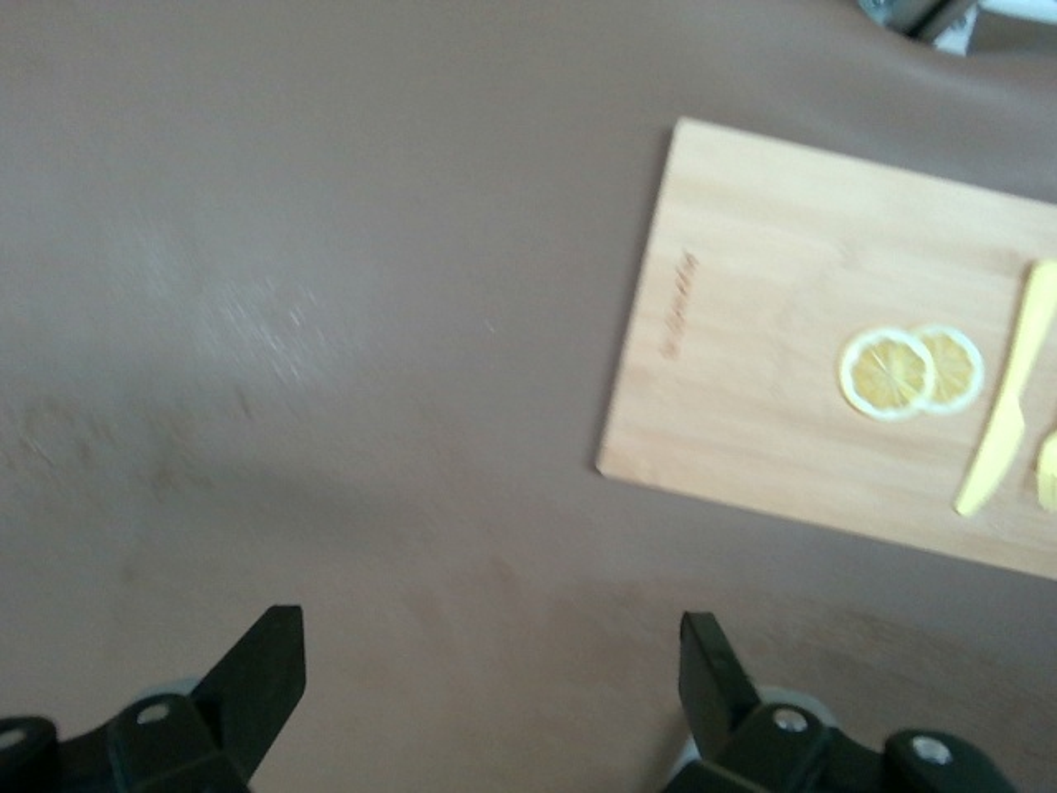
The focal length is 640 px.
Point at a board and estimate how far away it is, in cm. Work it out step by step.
Position in the image: (760, 316)
Edges: (824, 525), (906, 172)
Size in pixels = √((906 − 824)² + (525 − 172)²) = 362 px
Actual size ≈ 24.0 cm
Depth = focal length × actual size / size in pixels = 640 × 24.0 / 362 = 42.4 cm
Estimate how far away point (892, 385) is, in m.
0.41
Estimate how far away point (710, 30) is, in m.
0.43
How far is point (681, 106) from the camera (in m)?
0.43
